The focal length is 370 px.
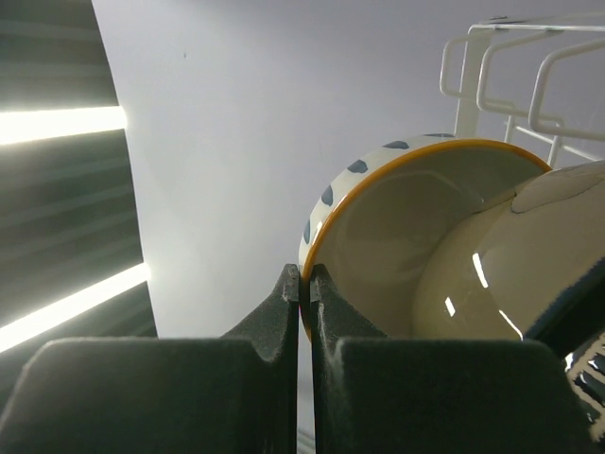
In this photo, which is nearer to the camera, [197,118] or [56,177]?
[197,118]

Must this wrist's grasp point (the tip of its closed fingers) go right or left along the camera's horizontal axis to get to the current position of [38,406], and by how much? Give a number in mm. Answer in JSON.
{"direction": "left", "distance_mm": 22}

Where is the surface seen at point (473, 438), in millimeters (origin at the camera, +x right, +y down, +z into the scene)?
(13, 16, 29)

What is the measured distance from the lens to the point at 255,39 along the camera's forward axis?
531 mm

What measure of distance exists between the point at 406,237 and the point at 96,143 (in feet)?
6.341

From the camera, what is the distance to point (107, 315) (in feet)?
6.960

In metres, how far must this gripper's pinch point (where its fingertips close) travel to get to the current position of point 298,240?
0.473

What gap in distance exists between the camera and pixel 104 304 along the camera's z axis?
6.863 feet

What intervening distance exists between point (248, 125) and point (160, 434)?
60.0cm

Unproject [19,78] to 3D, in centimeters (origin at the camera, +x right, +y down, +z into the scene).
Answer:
(-115.0, -60.7, 145.6)

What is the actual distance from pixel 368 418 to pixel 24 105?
193.1cm

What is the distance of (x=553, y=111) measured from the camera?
376 mm

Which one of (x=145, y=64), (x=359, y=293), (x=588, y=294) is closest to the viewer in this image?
(x=588, y=294)

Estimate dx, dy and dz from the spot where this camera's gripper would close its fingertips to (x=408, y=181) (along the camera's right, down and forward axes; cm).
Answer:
(4.5, -3.8, 1.1)

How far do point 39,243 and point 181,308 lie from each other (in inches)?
46.20

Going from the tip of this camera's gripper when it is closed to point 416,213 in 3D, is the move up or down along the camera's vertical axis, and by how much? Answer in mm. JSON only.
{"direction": "up", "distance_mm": 25}

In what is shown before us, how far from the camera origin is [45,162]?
1575 mm

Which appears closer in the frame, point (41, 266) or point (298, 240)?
point (298, 240)

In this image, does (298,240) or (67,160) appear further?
(67,160)

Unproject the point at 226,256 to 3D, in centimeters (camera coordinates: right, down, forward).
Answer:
(-16.4, 4.9, 73.7)

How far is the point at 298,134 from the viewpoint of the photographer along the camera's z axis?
0.549 meters

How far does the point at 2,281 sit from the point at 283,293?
1.956 m

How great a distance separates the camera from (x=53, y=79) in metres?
1.560

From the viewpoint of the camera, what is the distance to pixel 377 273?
7.06 inches

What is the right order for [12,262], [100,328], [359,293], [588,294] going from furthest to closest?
[100,328] → [12,262] → [359,293] → [588,294]

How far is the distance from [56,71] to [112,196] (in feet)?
1.962

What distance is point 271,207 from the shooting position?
0.628 m
